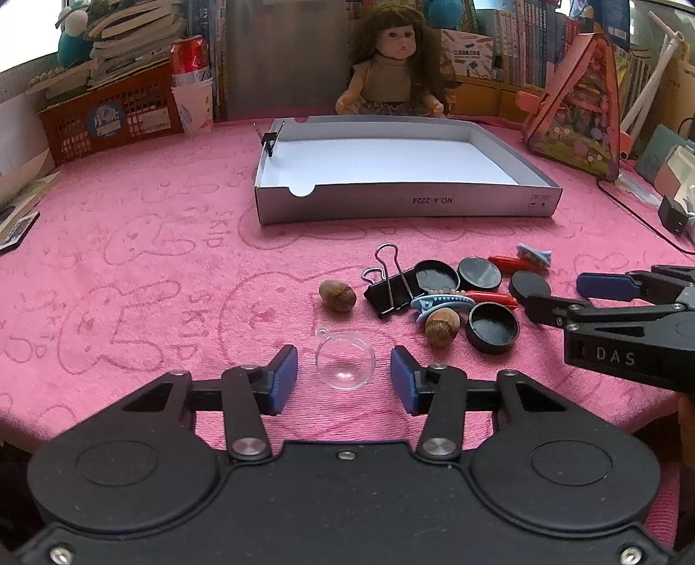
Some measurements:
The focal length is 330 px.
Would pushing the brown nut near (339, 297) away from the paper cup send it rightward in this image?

yes

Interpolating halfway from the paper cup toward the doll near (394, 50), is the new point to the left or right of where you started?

right

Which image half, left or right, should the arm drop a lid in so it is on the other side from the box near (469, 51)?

left

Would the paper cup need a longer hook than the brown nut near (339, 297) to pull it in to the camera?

yes

